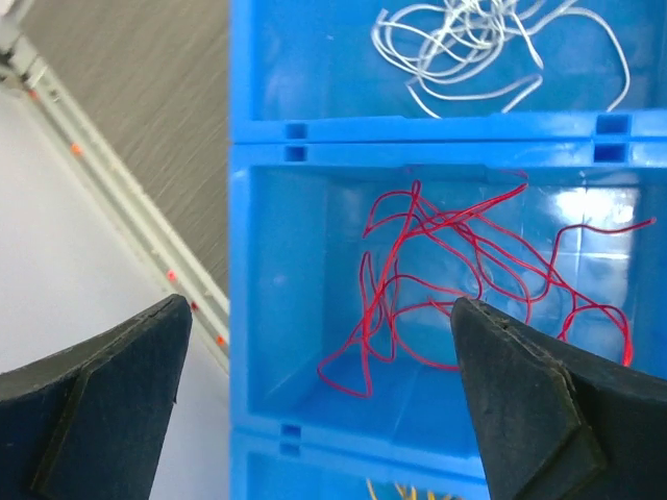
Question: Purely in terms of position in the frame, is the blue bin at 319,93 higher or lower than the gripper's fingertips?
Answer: The blue bin at 319,93 is higher in the frame.

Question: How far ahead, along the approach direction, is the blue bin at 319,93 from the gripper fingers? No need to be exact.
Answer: 20 centimeters along the approach axis.

